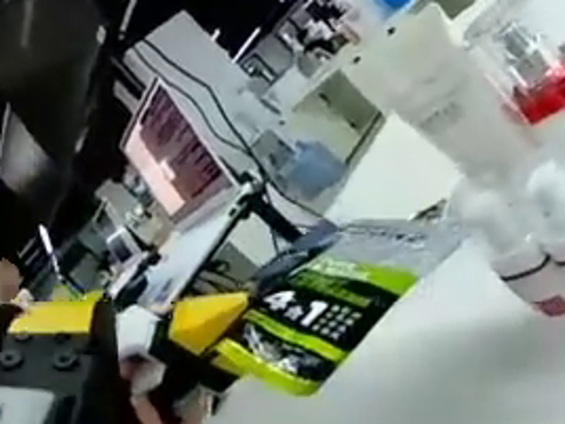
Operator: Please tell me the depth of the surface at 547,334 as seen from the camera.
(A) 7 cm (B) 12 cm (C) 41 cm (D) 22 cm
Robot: D
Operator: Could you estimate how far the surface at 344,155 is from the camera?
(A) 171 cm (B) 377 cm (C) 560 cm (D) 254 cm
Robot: B
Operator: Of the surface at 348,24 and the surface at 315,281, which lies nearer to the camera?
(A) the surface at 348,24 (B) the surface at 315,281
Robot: B
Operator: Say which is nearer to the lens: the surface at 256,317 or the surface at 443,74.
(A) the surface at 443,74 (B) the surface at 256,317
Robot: A
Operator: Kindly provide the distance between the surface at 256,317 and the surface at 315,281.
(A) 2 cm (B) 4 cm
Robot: B
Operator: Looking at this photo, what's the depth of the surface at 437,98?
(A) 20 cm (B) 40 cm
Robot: A
